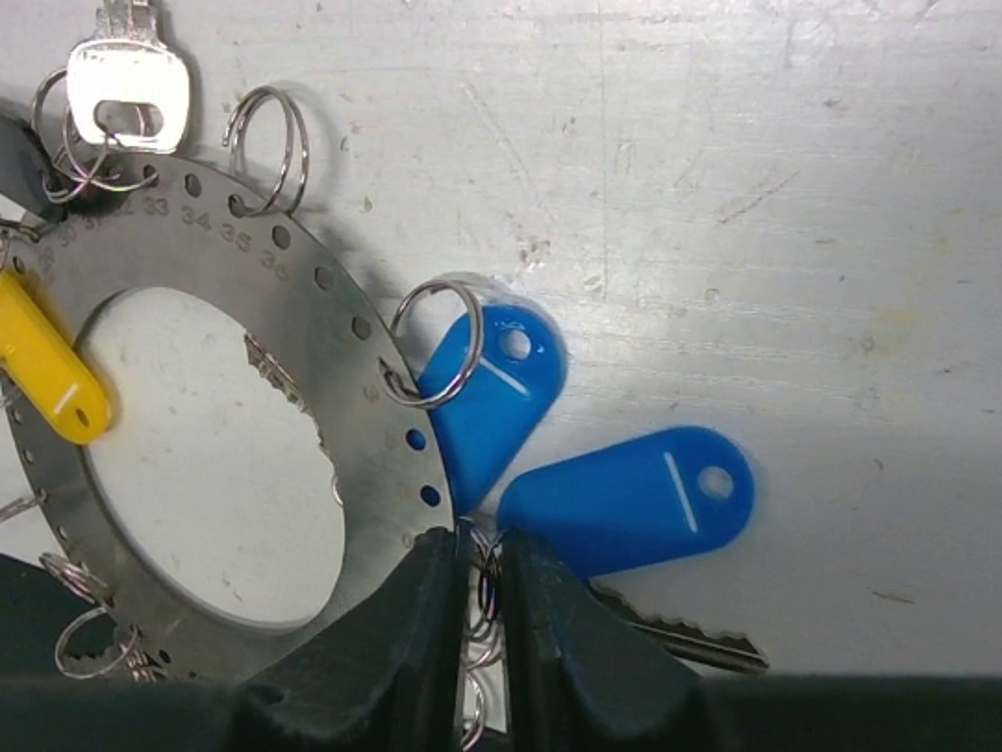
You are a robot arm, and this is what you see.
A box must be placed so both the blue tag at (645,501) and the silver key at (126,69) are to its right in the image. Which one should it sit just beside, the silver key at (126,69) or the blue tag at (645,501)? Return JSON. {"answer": "the silver key"}
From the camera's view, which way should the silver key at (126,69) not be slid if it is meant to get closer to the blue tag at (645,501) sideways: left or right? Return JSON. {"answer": "left"}
